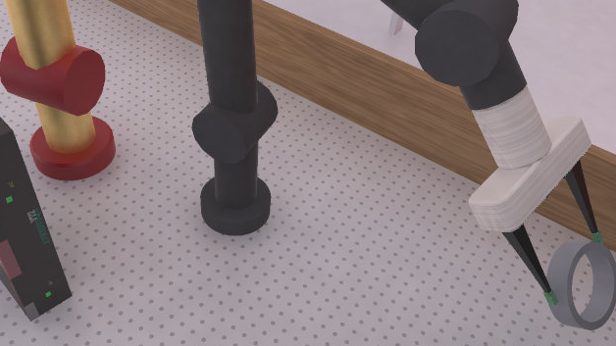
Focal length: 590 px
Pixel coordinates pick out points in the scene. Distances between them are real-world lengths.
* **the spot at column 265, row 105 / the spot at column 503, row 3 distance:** 29.9 cm.
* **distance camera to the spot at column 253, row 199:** 80.6 cm.
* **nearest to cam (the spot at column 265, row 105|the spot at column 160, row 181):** The spot at column 265, row 105.
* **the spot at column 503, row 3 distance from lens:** 52.9 cm.
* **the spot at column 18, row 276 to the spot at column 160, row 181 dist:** 27.3 cm.
